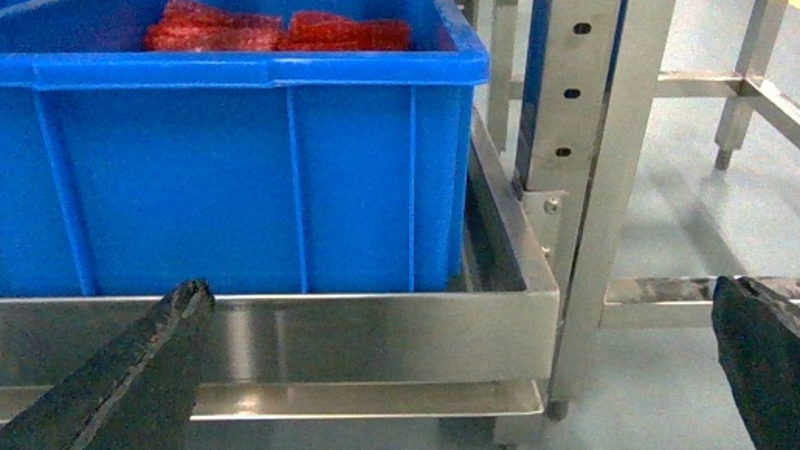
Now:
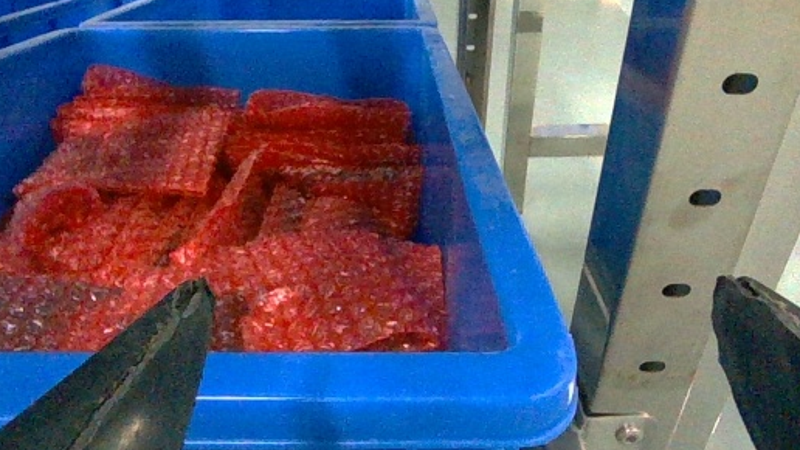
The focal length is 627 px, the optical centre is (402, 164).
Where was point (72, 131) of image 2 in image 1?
[160, 43]
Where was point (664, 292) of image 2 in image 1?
[565, 95]
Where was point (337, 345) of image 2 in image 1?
hidden
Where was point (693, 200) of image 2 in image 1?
[575, 30]
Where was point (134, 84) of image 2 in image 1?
[203, 12]
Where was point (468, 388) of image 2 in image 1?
[439, 61]
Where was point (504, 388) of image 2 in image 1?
[455, 61]
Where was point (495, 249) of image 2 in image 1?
[457, 36]
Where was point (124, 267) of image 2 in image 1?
hidden
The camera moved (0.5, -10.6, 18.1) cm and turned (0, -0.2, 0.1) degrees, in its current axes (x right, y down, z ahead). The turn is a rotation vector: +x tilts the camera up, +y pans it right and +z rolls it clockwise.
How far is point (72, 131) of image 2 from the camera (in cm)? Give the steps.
In image 1: (160, 43)
Lens distortion: small
Corrected for the turn = (160, 43) rotated by (0, 0.2, -0.1) degrees = (162, 44)
Disparity in x = 162 − 72 = 90 px
Pixels from centre = 162 − 402 = -240 px
Depth = (focal length × move right − pixels from centre × move ahead) ÷ disparity = (627 × 0.5 − (-240) × 18.1) ÷ 90 = (313.5 − (-4344)) ÷ 90 = 4657.5 ÷ 90 = 51.8 cm
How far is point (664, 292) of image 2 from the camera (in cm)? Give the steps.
In image 1: (565, 95)
Lens distortion: small
Corrected for the turn = (565, 95) rotated by (0, 0.2, -0.1) degrees = (567, 95)
Disparity in y = 95 − 292 = -197 px
Pixels from centre = 95 − 164 = -69 px
Depth = (focal length × move down − pixels from centre × move ahead) ÷ disparity = (627 × (-10.6) − (-69) × 18.1) ÷ (-197) = (-6646.2 − (-1248.9)) ÷ (-197) = -5397.3 ÷ (-197) = 27.4 cm
